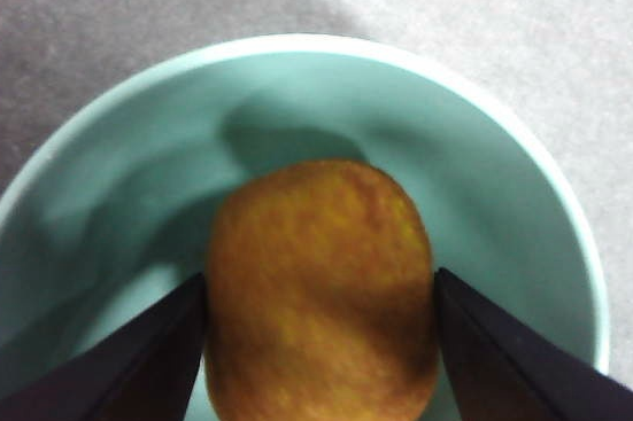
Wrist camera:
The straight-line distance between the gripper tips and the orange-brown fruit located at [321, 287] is 2.4 centimetres.
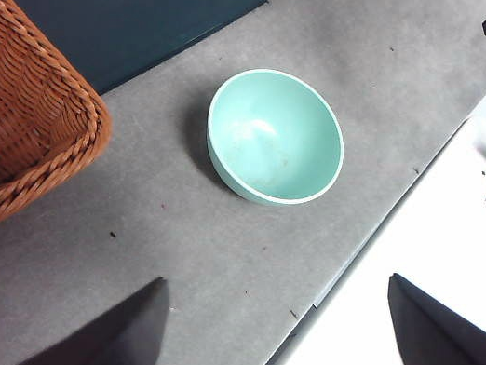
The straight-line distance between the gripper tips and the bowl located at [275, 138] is 29.0 centimetres.
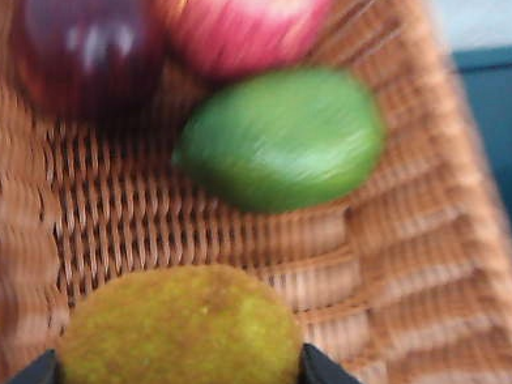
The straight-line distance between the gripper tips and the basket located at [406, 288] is 14.2 centimetres.
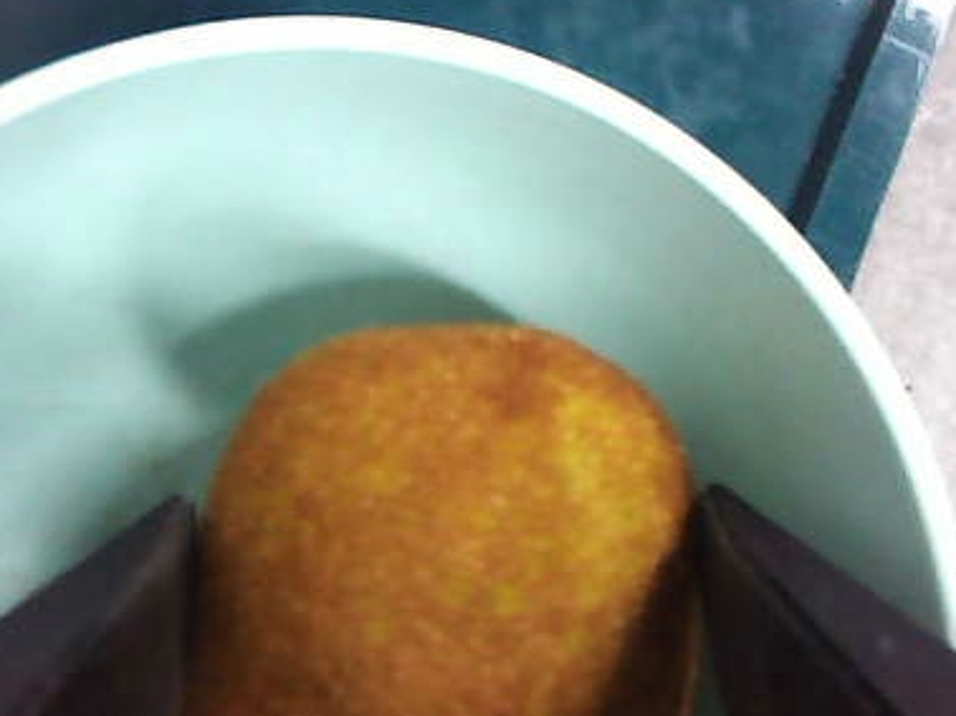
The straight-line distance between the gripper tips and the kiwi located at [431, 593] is 2.2 centimetres.
